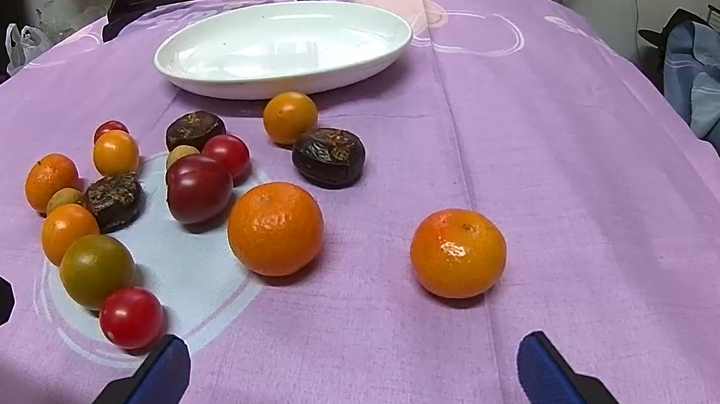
Operator: Suppose a tracker confused the two and placed the red tomato seen at column 131, row 316 at the larger orange seen at column 273, row 230's location. In the image, is its error toward the right or left?
Robot: right
Operator: After mirroring the image horizontally, which of the two has the larger x coordinate, the red tomato seen at column 131, row 316 or the larger orange seen at column 273, row 230?
Robot: the red tomato
Operator: If a level laser beam moves upward across the image from its bottom, which of the red tomato seen at column 131, row 316 or the larger orange seen at column 273, row 230 does it cross first?
Robot: the red tomato
